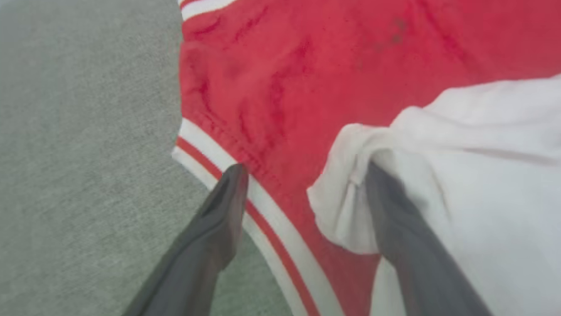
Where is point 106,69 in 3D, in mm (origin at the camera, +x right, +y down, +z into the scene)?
(-93, -48, 176)

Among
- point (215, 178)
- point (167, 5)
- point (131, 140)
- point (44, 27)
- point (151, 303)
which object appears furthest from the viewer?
point (44, 27)

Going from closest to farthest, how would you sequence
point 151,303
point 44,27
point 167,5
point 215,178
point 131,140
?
point 151,303 < point 215,178 < point 131,140 < point 167,5 < point 44,27

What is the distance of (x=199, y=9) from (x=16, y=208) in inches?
5.06

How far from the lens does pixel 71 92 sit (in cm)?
17.6

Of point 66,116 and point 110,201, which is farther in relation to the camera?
point 66,116

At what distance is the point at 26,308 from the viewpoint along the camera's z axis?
5.28 inches

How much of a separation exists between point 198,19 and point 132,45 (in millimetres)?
45

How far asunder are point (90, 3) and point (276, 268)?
0.686 feet

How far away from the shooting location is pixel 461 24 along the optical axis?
0.131 meters

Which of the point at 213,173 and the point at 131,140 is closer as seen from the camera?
the point at 213,173

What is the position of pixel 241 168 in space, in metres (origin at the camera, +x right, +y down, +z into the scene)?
(-0.013, 0.003, 0.107)

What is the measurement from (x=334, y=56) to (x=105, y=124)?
11.6cm

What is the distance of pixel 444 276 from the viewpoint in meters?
0.061

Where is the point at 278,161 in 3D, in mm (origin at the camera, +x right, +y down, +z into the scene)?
(0, 1, 128)

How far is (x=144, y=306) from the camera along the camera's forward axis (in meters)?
0.066

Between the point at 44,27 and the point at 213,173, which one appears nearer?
the point at 213,173

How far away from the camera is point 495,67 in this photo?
0.398 feet

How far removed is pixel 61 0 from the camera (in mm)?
222

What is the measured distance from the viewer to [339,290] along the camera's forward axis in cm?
10.8

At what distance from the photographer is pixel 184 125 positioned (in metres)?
0.135

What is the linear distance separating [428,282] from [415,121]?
63mm

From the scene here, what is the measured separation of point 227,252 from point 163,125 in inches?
3.29
